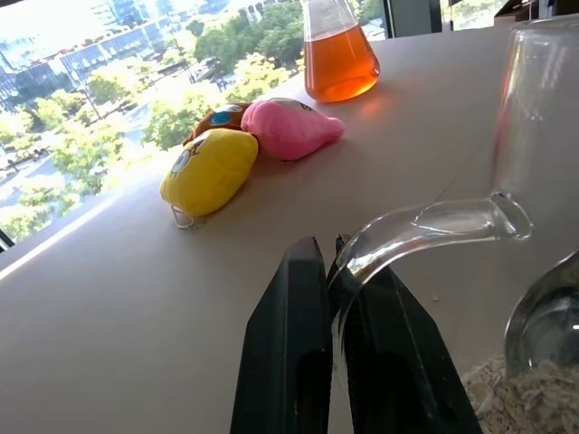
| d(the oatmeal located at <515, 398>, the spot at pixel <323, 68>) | 38.0 centimeters. |
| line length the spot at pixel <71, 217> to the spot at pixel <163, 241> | 20.4 centimeters. |
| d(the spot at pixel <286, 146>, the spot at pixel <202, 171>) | 7.6 centimeters. |
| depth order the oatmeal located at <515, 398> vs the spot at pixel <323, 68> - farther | The spot at pixel <323, 68>. |
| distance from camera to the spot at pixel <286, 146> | 32.1 centimeters. |
